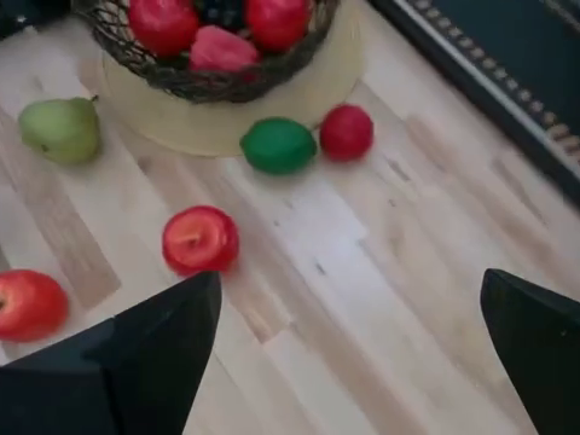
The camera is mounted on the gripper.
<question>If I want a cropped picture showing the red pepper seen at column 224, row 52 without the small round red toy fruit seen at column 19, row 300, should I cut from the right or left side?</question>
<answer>left</answer>
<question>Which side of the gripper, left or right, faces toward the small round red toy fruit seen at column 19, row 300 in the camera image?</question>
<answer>left</answer>
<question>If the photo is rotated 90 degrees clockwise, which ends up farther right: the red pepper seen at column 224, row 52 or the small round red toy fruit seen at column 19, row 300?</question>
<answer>the red pepper</answer>
